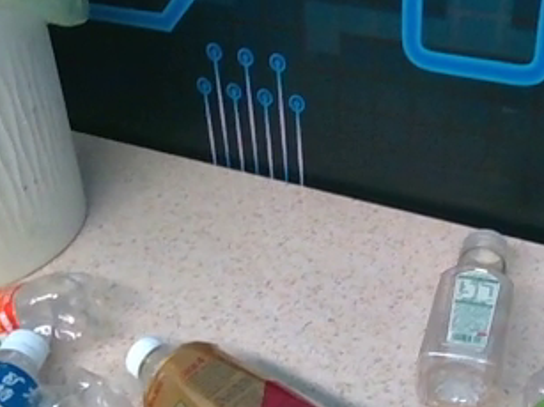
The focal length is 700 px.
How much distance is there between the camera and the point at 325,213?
0.679m

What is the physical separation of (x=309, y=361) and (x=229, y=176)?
0.953 feet

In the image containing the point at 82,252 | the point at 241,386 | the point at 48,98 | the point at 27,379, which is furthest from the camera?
the point at 82,252

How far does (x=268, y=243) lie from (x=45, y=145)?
205mm

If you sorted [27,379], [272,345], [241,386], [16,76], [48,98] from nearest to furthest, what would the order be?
[241,386]
[27,379]
[272,345]
[16,76]
[48,98]

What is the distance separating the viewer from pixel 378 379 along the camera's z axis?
493 mm

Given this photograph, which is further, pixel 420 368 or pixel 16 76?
pixel 16 76

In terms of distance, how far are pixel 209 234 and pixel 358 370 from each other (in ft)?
0.735

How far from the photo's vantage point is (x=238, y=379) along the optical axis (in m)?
0.424

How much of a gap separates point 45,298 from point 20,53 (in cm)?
19.2

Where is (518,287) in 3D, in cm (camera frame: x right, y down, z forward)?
(20.6, 7.1, 55.8)

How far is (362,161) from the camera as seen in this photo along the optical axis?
685 millimetres

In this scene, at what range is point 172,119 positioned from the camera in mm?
795

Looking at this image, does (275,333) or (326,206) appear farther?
(326,206)

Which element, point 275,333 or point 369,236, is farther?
point 369,236

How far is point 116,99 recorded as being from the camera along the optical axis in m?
0.826

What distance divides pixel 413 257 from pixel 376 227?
5.8 cm

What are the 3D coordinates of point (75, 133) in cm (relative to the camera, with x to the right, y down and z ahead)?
(-23.0, -8.1, 87.2)

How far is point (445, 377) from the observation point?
1.441 feet

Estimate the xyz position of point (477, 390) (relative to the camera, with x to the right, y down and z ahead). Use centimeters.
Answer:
(13.5, 12.3, 43.7)

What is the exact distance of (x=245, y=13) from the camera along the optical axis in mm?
673

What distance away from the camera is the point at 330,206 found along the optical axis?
688 millimetres

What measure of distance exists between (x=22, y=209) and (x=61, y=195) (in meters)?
0.046
